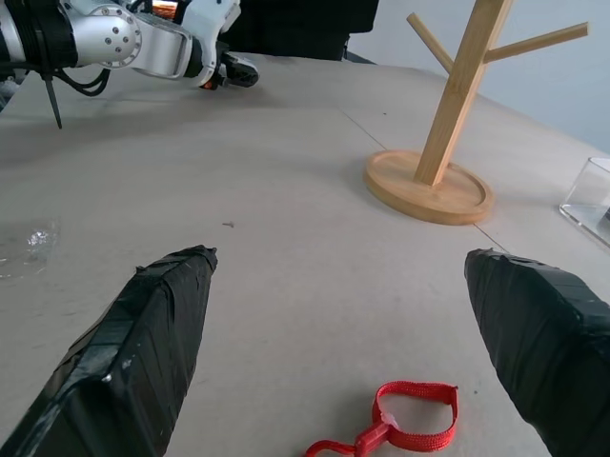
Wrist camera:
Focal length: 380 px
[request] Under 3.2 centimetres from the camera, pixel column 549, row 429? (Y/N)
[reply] N.
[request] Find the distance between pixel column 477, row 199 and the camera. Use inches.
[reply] 13.7 inches.
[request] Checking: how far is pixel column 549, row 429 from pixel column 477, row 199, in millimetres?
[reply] 312 millimetres.
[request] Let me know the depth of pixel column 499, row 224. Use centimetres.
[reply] 34.0 centimetres.
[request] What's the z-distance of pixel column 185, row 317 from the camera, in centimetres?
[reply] 8.0 centimetres.
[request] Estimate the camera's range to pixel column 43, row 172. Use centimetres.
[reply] 29.3 centimetres.
